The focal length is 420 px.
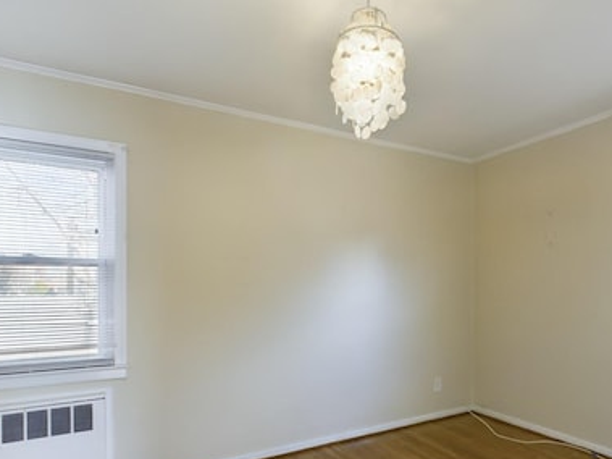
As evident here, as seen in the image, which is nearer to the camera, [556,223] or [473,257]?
[556,223]

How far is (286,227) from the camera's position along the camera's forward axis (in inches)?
137

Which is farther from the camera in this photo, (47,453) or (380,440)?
(380,440)

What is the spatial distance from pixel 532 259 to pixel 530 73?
1.73 metres

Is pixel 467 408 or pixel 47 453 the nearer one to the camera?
pixel 47 453

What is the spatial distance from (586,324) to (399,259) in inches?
65.9

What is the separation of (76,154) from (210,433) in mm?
2092

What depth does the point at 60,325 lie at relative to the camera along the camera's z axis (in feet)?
9.32

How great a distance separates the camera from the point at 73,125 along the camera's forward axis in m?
3.01

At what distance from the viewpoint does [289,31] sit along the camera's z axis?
2.38 meters

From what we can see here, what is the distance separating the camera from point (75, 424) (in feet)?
8.90

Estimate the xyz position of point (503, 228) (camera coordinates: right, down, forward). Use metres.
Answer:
(1.96, 0.00, 3.96)

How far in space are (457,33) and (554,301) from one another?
2410 millimetres

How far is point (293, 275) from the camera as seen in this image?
347 cm

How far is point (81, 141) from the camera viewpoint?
300 centimetres

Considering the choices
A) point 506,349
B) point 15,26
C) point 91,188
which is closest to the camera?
point 15,26

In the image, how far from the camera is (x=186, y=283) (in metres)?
3.14

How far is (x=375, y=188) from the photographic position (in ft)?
12.8

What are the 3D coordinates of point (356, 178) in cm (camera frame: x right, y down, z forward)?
(48, -44, 381)

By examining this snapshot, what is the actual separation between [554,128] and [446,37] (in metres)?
1.81

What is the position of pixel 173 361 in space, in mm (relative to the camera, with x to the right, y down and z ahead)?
(-897, 935, 3036)

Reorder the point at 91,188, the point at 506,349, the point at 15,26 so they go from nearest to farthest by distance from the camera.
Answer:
1. the point at 15,26
2. the point at 91,188
3. the point at 506,349

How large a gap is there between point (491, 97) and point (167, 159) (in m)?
2.35
